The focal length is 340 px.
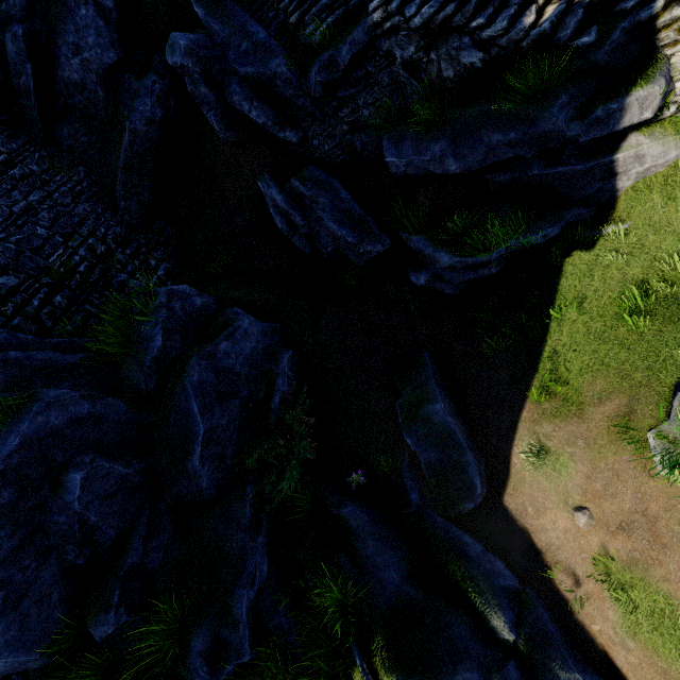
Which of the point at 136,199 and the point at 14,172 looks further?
the point at 136,199

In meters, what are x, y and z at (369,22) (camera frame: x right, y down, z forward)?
(0.58, -6.28, 6.73)

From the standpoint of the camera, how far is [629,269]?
6227 mm

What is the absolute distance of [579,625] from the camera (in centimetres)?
578

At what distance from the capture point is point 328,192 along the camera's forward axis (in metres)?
9.50

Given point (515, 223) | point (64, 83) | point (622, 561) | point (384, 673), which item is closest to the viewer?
point (384, 673)

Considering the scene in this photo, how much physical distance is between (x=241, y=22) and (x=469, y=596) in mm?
14081

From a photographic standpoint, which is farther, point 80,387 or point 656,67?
point 80,387

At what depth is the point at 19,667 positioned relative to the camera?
551 centimetres

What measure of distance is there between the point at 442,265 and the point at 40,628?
9.80m

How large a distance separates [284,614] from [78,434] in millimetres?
4792

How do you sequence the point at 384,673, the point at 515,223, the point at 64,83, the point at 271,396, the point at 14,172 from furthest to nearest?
the point at 64,83
the point at 14,172
the point at 271,396
the point at 515,223
the point at 384,673

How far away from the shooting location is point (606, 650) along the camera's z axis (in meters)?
5.57

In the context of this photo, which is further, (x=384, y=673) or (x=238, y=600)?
(x=238, y=600)

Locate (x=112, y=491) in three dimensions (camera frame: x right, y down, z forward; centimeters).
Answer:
(-399, 265, 595)

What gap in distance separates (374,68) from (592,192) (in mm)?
5277

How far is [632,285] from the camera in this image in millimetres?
6160

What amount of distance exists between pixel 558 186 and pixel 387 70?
4.40m

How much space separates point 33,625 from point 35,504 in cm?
189

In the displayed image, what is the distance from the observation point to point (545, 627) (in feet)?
18.7

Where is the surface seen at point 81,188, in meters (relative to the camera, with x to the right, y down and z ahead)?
(-8.46, -4.95, 11.12)

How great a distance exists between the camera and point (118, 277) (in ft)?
35.4

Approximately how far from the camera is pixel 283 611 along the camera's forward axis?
5.86 m
